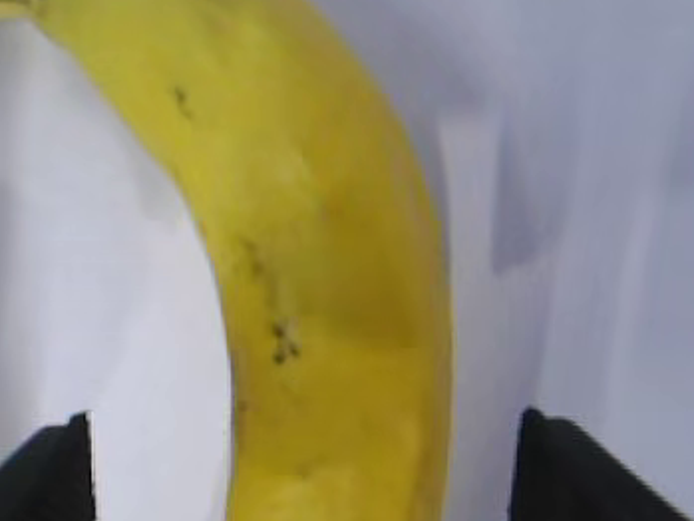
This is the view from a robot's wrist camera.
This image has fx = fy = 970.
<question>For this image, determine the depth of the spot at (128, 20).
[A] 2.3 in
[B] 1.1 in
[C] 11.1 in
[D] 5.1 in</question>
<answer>D</answer>
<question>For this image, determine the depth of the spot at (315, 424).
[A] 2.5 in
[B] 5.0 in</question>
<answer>B</answer>
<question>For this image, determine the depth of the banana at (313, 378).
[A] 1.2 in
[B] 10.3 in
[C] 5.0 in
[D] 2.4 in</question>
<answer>C</answer>
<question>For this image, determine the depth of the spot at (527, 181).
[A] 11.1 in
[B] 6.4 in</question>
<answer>B</answer>
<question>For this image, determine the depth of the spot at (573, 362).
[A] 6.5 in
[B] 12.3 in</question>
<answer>A</answer>
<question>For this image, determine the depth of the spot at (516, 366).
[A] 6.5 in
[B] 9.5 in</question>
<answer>A</answer>
